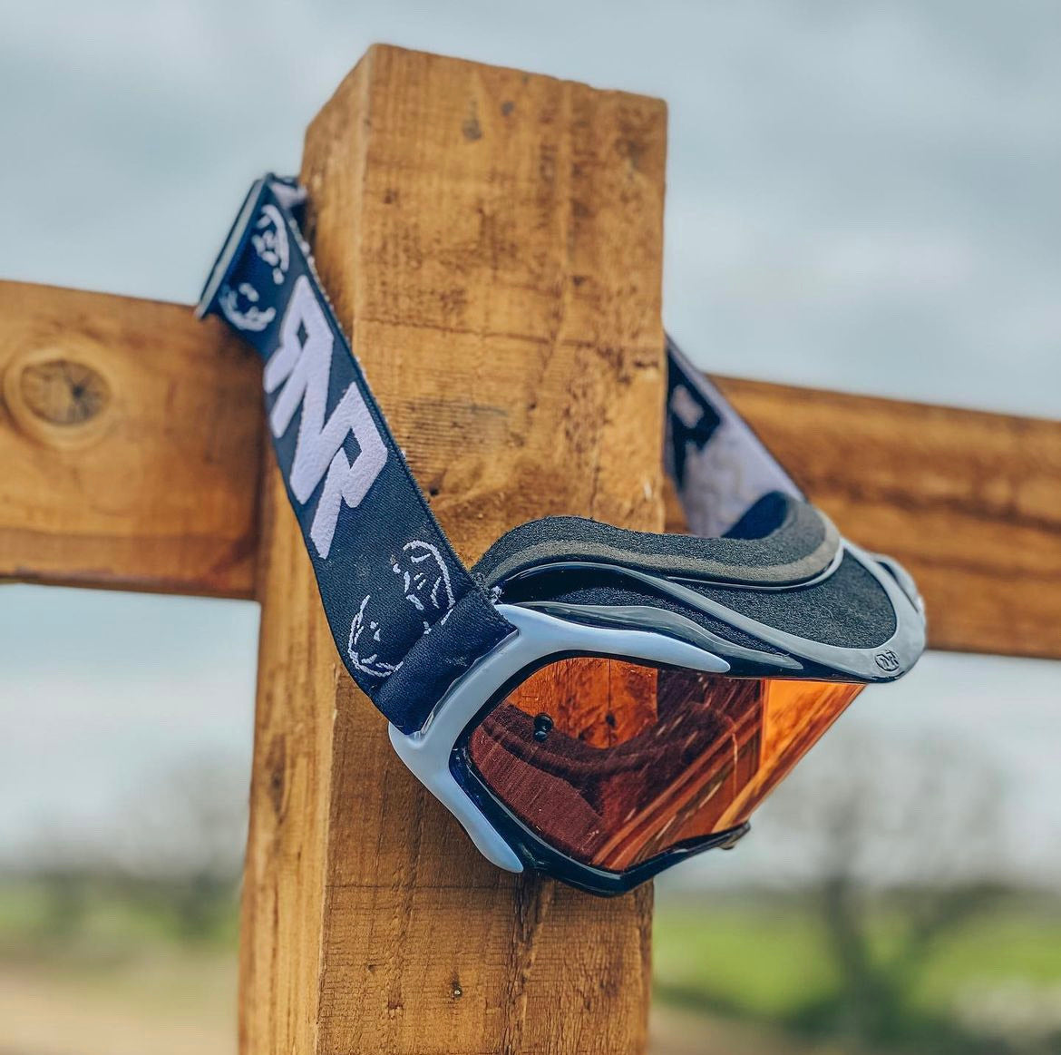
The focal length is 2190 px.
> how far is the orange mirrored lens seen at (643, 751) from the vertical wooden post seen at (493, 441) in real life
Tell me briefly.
Looks like 118 mm.
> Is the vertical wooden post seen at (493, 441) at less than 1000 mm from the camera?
Yep
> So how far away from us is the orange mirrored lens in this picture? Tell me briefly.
About 720 mm from the camera.
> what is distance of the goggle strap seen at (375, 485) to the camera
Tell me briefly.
About 689 mm from the camera.
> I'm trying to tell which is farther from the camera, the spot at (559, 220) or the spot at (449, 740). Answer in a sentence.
The farther one is the spot at (559, 220).
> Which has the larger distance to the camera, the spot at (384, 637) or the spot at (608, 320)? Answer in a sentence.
It's the spot at (608, 320).
